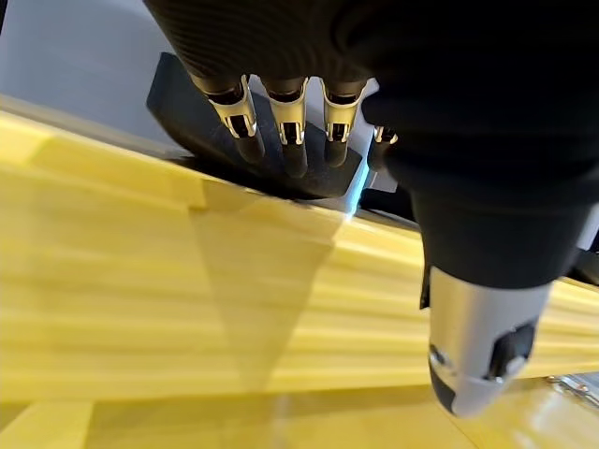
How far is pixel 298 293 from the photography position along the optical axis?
0.423 ft

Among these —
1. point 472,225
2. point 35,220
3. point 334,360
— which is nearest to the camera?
point 472,225

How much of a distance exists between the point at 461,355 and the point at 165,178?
10.4 centimetres

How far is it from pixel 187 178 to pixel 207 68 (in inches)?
1.36

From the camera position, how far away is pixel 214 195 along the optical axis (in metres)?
0.11

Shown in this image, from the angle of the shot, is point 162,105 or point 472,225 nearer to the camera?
point 472,225

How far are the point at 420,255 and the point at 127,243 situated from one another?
0.415ft

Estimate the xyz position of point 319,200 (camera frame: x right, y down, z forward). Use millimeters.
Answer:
(10, -30, 218)

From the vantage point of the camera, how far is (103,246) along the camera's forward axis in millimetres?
96

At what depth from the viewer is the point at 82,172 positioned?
89mm

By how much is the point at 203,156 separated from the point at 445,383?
0.534ft

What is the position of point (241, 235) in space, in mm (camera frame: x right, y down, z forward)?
(-25, -2, 112)

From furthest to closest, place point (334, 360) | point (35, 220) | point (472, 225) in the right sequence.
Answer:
1. point (334, 360)
2. point (35, 220)
3. point (472, 225)

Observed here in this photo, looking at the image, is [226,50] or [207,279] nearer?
[226,50]

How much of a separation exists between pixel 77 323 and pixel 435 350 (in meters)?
0.12

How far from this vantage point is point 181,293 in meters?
0.11

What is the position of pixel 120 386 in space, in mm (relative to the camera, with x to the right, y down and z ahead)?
(-70, 55, 110)

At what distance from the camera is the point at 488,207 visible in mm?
55

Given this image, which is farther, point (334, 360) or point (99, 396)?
point (334, 360)

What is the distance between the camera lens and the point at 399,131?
0.204ft

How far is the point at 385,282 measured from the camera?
5.71 inches

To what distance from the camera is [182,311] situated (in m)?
0.11

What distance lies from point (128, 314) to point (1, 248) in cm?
4.0
